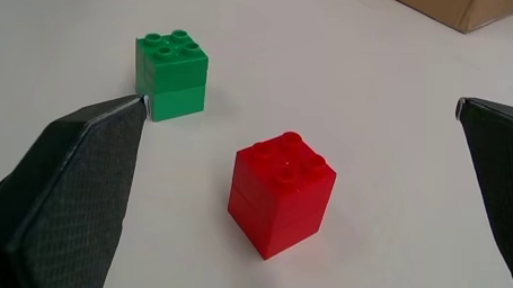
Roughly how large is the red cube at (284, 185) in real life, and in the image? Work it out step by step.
Physical size ≈ 4.6 cm
Endpoints: (237, 221), (322, 158)
Size in the image = √((322 - 237)² + (221 - 158)²) = 106 px
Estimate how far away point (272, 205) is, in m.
0.170
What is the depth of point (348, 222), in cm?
20.5
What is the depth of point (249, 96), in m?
0.276
